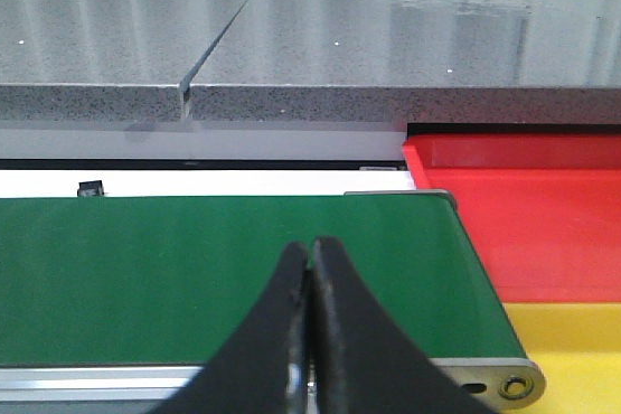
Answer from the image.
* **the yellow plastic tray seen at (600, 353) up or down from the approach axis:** Down
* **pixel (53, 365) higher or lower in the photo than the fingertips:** Lower
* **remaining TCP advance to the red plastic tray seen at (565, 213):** 33.8 centimetres
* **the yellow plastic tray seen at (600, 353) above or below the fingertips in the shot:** Below
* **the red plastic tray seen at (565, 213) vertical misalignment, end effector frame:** Down by 16.8 centimetres
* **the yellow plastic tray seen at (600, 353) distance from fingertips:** 30.1 centimetres
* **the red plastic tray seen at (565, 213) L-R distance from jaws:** Right by 22.2 centimetres
